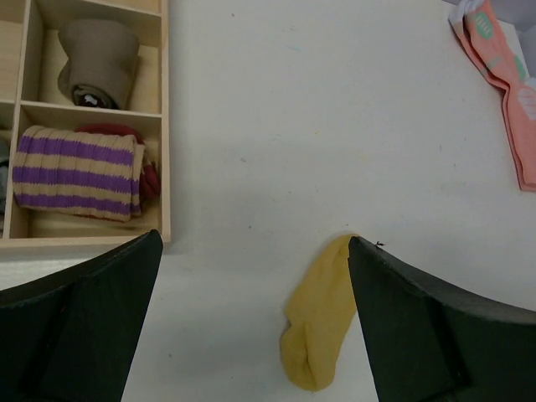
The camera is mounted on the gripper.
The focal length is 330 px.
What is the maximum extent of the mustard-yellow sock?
The physical length of the mustard-yellow sock comes to roughly 16.5 cm.
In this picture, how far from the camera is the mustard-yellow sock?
The estimated depth of the mustard-yellow sock from the camera is 34.0 cm.
